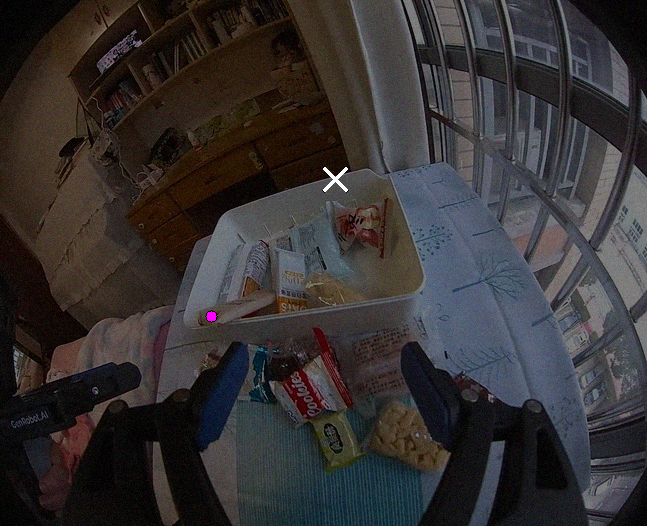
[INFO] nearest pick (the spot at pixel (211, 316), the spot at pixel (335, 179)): the spot at pixel (211, 316)
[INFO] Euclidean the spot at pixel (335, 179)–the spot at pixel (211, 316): 283 millimetres
